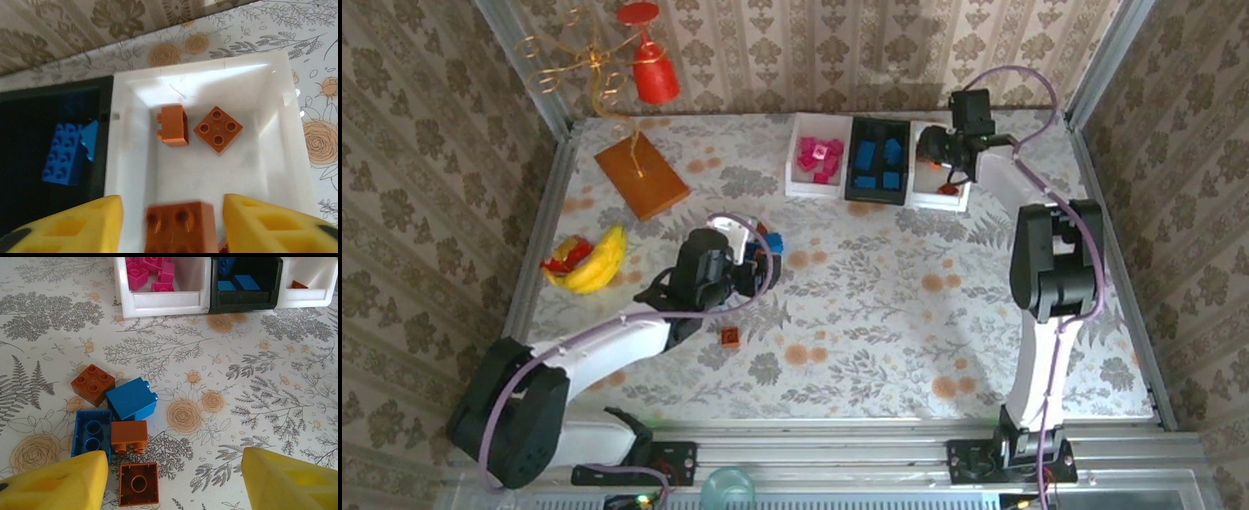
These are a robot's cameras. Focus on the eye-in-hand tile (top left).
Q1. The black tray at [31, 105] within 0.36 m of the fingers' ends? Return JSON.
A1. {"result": true}

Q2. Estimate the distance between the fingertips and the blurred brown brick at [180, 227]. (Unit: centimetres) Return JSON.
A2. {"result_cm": 1.0}

